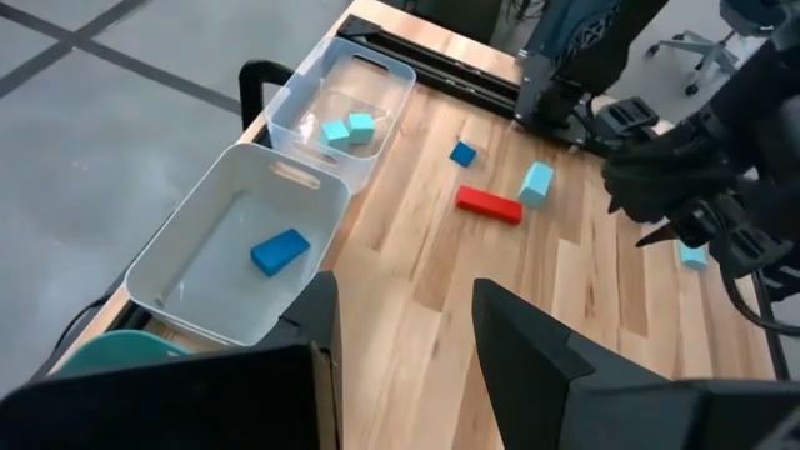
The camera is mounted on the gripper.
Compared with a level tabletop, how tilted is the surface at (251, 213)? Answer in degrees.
2°

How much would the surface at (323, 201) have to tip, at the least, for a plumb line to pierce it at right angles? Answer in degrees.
78°

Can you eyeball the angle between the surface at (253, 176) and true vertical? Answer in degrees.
8°

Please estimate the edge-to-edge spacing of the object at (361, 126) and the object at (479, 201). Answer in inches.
5.4 in

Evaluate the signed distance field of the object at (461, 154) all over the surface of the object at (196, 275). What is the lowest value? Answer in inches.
8.1 in

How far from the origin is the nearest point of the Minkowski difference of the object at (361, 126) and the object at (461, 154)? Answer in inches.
4.6 in

